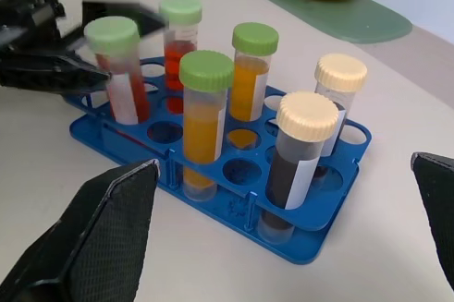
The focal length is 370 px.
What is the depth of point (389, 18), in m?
0.690
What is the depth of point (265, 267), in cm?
25.9
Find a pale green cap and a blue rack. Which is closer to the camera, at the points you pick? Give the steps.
Pale green cap: pixel (111, 35), depth ≈ 23.6 cm
Blue rack: pixel (240, 171), depth ≈ 27.4 cm
Compare the depths: 23.6 < 27.4
Closer to the camera: pale green cap
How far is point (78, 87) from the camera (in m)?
0.258
